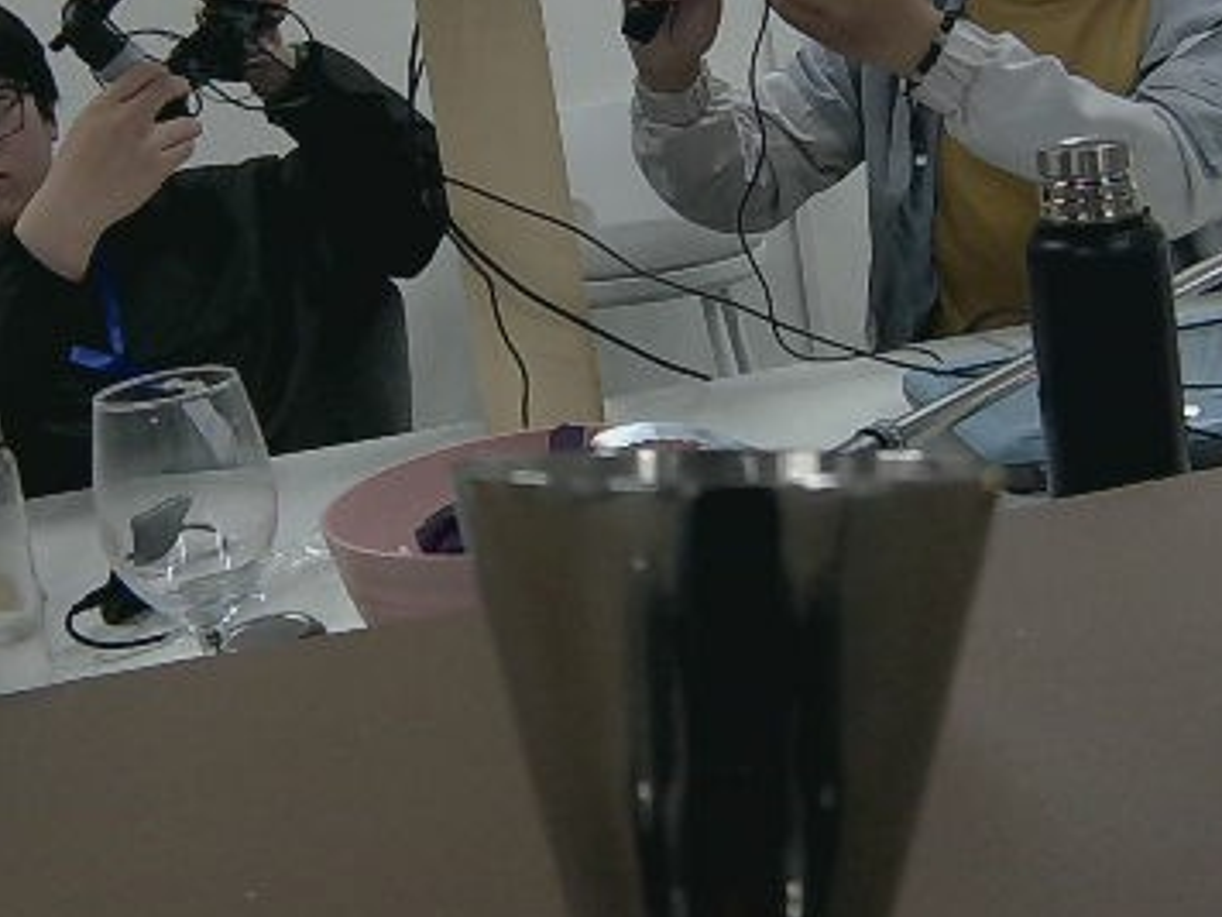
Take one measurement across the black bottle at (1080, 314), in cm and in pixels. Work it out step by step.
Actual size ≈ 6.7 cm
Edges: (1031, 320), (1171, 305)
Size in the image = √((1171 - 1031)² + (320 - 305)²) = 141 px
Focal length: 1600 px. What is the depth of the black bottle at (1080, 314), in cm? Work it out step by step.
Distance = focal length × actual size / size in the image = 1600 × 6.7 / 141 = 76.0 cm
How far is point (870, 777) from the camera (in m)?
0.12
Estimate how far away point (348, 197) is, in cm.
148.6
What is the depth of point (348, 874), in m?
0.45
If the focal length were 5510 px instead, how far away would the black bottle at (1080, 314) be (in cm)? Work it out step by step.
Distance = focal length × actual size / size in the image = 5510 × 6.7 / 141 = 261.8 cm
